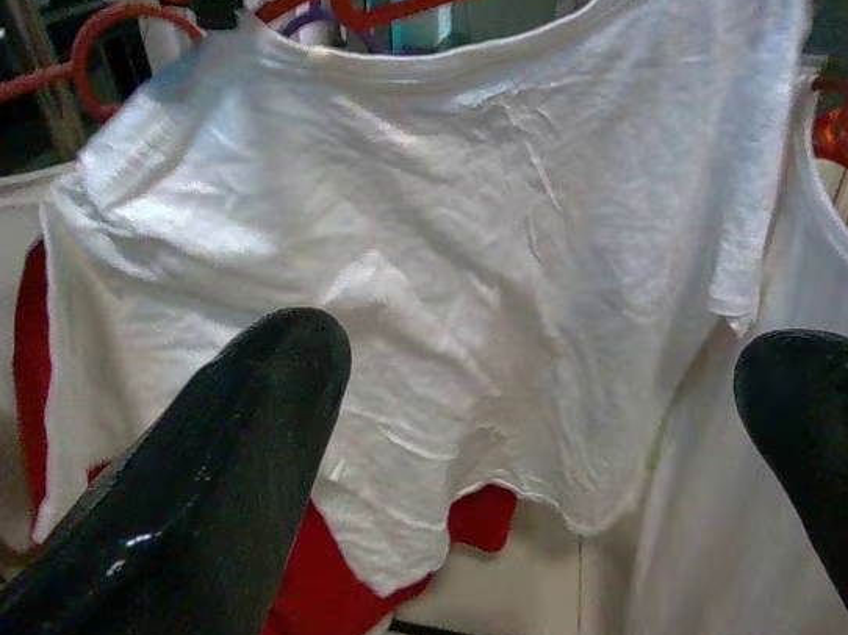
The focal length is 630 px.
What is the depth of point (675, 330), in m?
0.497
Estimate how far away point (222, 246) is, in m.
0.338
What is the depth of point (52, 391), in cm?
33.6
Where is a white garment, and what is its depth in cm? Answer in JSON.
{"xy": [526, 216], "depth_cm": 42.3}
